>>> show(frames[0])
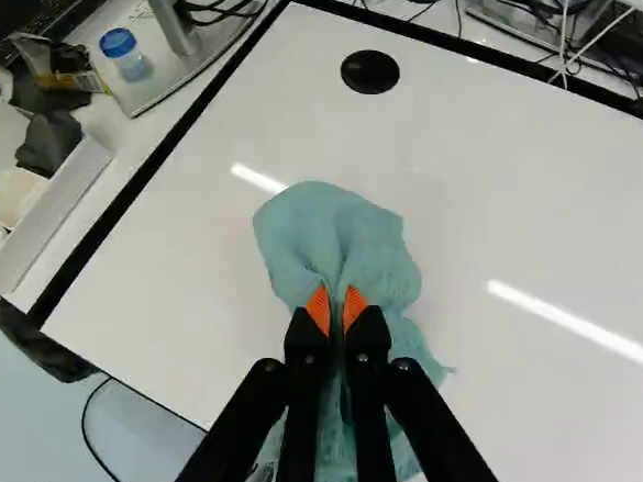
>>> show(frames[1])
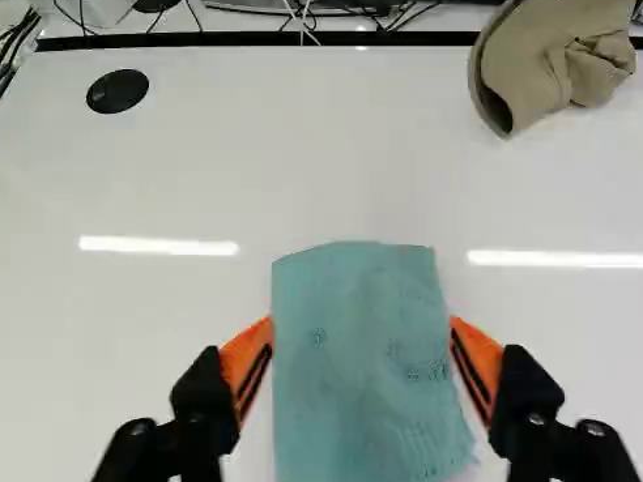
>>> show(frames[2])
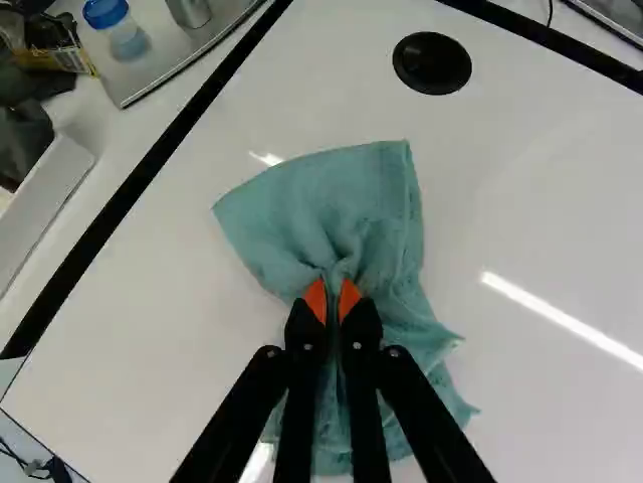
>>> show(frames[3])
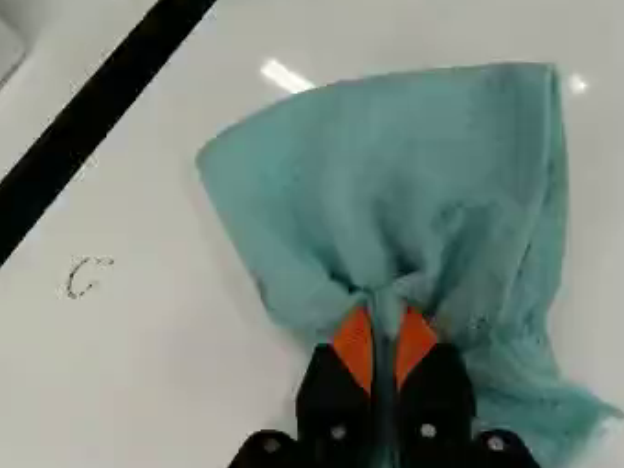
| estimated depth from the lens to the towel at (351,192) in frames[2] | 201 mm |
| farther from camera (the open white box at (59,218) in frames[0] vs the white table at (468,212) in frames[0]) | the open white box |
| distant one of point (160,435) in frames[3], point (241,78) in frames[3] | point (241,78) in frames[3] |
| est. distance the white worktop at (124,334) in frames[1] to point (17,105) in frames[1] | 421 mm |
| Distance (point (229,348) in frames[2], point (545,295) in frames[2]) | 278 mm |
